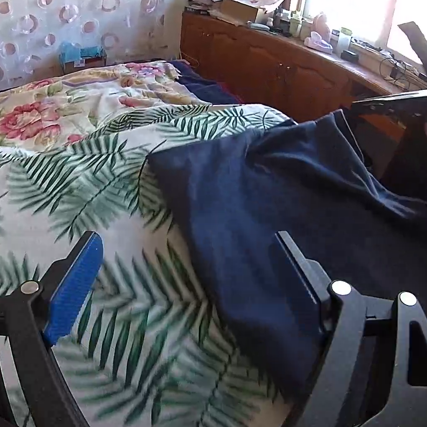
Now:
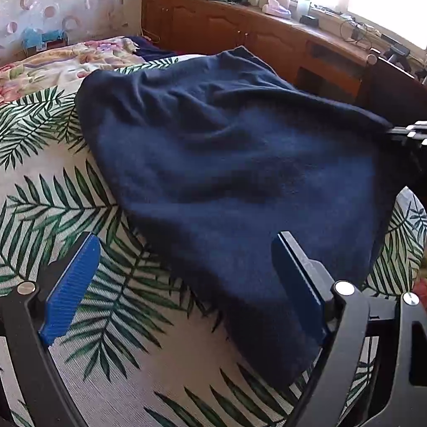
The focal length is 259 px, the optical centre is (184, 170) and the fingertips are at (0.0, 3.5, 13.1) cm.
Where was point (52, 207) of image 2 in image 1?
[136, 299]
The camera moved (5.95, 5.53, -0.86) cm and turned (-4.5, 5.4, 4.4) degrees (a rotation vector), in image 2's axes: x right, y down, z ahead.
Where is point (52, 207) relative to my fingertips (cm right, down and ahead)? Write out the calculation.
Same point in image 1: (136, 299)
Lens distortion: too large to triangulate
Depth ≈ 18.7 cm
Right of the camera ≈ -10.6 cm
Down from the camera ≈ 2.9 cm
From the fingertips = (right, down, depth) - fingertips = (-10.6, 2.9, 18.7) - (0.0, 3.5, 13.1) = (-10.6, -0.6, 5.6) cm
Would closing now pinch that exact spot? no
